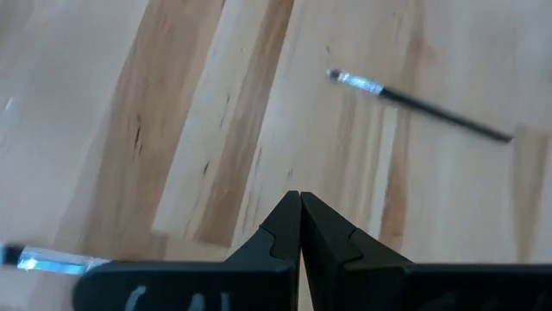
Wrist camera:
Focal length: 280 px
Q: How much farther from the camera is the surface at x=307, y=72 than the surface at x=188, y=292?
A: I'd say 0.149 metres.
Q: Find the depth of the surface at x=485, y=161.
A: The surface at x=485, y=161 sits about 0.197 metres away.
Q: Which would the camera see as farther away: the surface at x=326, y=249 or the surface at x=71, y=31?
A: My answer is the surface at x=71, y=31.
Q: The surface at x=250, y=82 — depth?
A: 0.176 metres.
